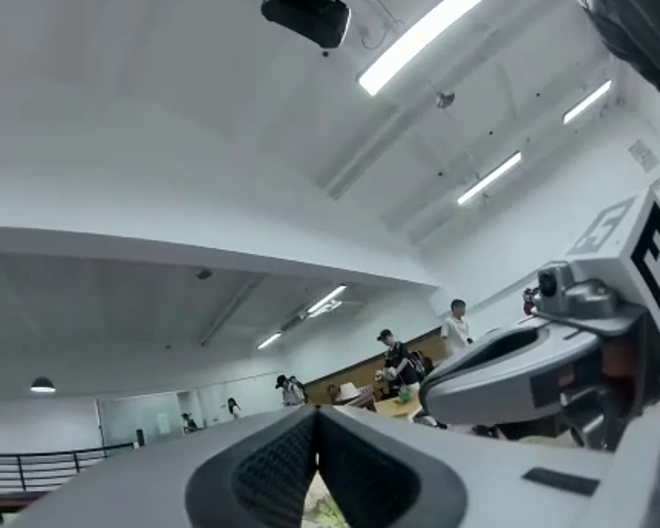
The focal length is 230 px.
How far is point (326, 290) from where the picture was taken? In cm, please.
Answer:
535.8
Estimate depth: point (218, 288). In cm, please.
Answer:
382.6
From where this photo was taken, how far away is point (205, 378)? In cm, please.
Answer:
500.0
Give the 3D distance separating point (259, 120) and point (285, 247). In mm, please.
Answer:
1507
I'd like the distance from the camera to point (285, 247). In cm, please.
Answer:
186.4
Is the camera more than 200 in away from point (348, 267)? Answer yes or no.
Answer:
no
